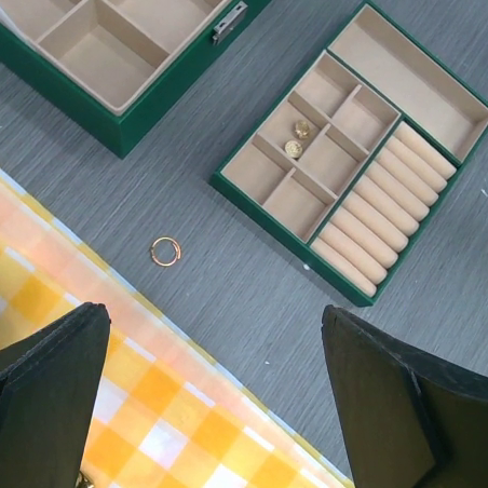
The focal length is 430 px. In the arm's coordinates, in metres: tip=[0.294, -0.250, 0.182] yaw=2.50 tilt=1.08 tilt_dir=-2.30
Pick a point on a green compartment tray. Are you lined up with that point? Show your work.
Green compartment tray: at (398, 126)
Where the gripper would land if lowered vertically: (180, 331)
Error right in the picture ≈ 0.175 m
Error up in the picture ≈ 0.165 m
Picture right, in the arm's axes = (cos(yaw), sin(yaw)) = (cos(2.50), sin(2.50)) = (-0.801, 0.598)
Picture up, in the arm's axes = (-sin(yaw), cos(yaw)) = (-0.598, -0.801)
Move = error right × picture right + error up × picture up = 0.175 × (-0.801, 0.598) + 0.165 × (-0.598, -0.801) = (-0.239, -0.028) m
Target = tip + move = (0.294, -0.250) + (-0.239, -0.028) = (0.055, -0.278) m
Distance to move = √((-0.239)² + (-0.028)²) = 0.241 m
Lined up (within 0.02 m)? 0.241 ≥ 0.02, so no
